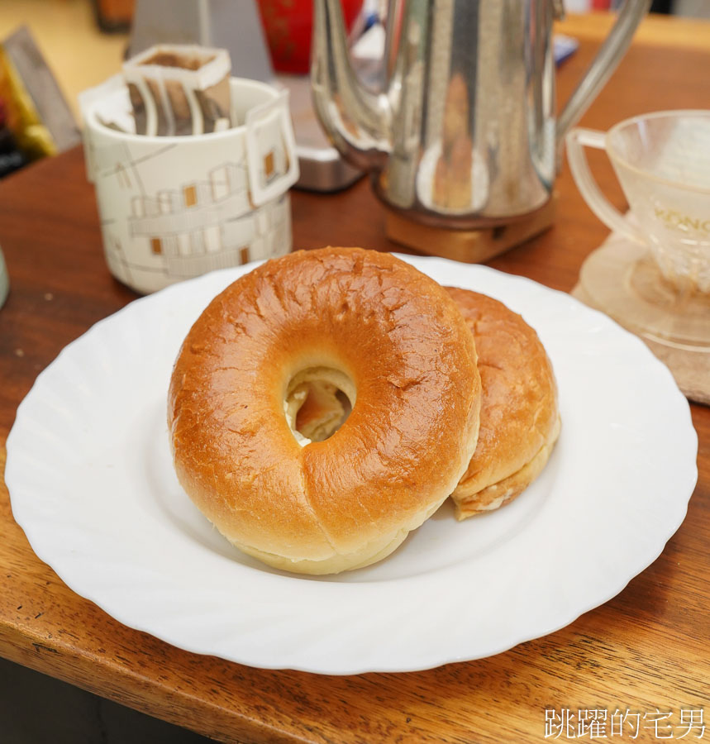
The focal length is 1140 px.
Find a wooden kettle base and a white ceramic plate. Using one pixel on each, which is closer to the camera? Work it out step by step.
Wooden kettle base: pixel (468, 238), depth ≈ 59.3 cm
White ceramic plate: pixel (392, 601), depth ≈ 39.4 cm
Comparison: 39.4 < 59.3
Closer to the camera: white ceramic plate
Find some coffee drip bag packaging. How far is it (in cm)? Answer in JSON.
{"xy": [179, 90], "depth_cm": 54.5}
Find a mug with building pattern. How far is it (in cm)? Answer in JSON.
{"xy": [190, 186], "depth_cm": 53.6}
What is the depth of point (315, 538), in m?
0.399
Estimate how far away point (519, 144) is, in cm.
55.8
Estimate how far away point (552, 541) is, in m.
0.412
